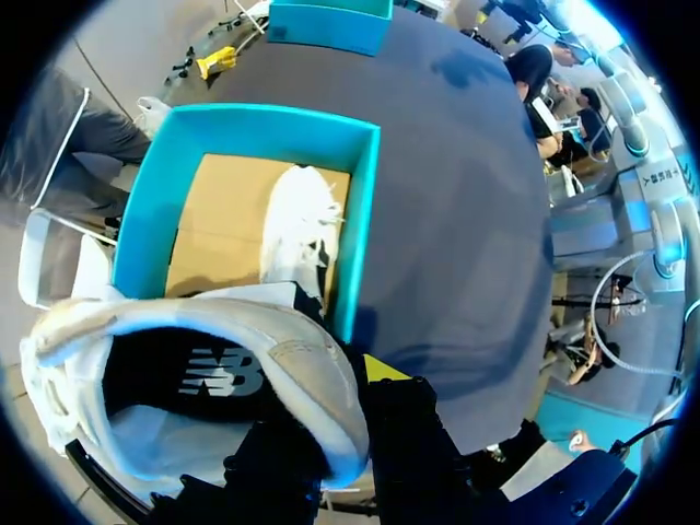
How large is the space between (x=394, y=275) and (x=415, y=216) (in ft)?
0.384

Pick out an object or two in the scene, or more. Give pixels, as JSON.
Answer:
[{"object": "dark insole", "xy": [209, 377]}, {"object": "white sneaker", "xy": [290, 354]}]

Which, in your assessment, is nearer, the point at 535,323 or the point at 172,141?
the point at 172,141

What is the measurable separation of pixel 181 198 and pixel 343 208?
0.281 m

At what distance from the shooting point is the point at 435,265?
0.406 meters

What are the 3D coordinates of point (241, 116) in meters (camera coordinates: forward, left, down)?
(0.234, 0.141, -0.200)

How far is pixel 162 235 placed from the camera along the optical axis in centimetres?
27.1

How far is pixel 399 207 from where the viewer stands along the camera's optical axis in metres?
0.399

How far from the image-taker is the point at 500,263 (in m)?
0.443

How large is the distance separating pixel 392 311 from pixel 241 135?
375 mm

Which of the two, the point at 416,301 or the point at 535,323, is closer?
the point at 416,301

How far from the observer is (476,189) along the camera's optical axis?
1.455 feet

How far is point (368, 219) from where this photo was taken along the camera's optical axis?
23.8cm

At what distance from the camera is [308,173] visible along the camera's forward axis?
0.995ft

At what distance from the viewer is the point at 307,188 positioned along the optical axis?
29.3cm

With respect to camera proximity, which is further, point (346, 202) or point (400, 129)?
point (400, 129)

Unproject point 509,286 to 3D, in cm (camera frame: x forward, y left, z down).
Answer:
(44.6, -37.7, 4.3)

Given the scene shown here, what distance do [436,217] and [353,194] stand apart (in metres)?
0.193
